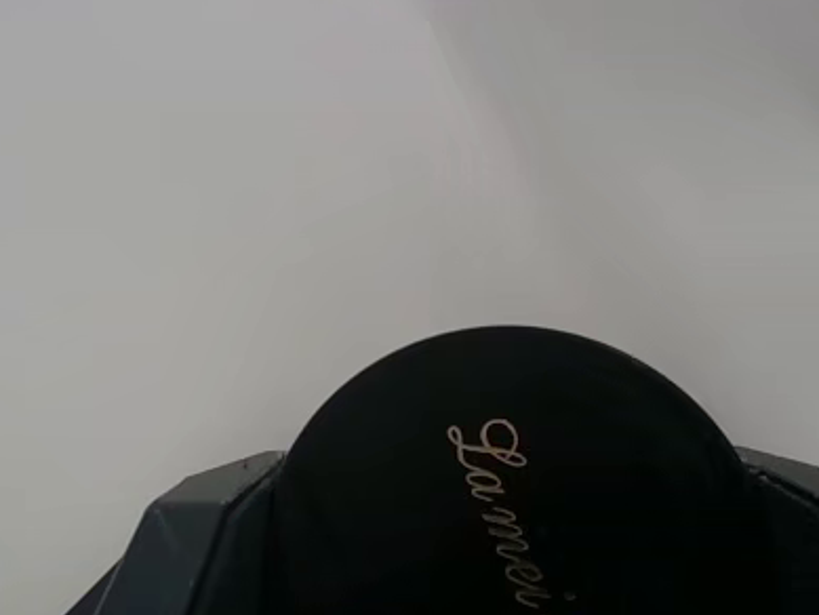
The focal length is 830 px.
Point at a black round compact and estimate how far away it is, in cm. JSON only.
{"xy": [521, 561], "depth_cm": 8.0}
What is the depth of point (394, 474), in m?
0.08
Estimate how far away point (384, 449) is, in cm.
8.3
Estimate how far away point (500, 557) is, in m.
0.08
